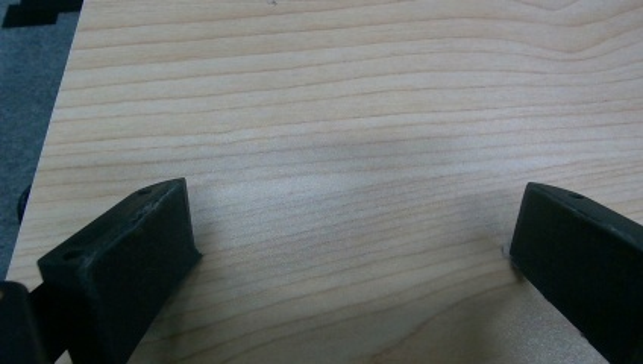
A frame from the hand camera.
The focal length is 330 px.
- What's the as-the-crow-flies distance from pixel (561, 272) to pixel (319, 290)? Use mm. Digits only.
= 59
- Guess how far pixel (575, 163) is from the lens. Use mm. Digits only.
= 110
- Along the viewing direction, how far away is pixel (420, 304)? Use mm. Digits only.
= 93
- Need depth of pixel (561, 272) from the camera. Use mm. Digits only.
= 70
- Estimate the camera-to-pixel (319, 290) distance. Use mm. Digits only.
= 95
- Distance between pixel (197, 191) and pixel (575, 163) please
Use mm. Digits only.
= 127
